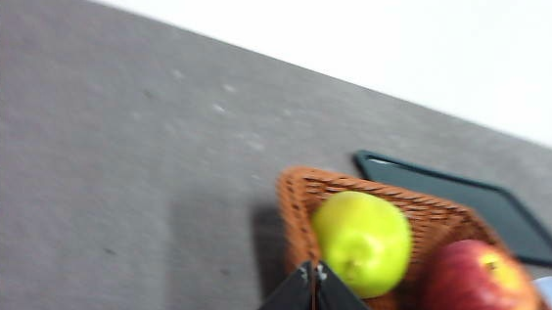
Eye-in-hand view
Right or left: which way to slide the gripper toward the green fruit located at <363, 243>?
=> right
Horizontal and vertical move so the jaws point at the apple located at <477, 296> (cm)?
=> right by 9.8 centimetres and down by 8.4 centimetres
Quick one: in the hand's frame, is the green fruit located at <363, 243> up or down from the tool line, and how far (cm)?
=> down by 5.2 centimetres
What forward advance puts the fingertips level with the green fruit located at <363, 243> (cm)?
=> about 11.9 centimetres
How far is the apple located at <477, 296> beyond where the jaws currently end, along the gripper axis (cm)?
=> about 11.3 centimetres
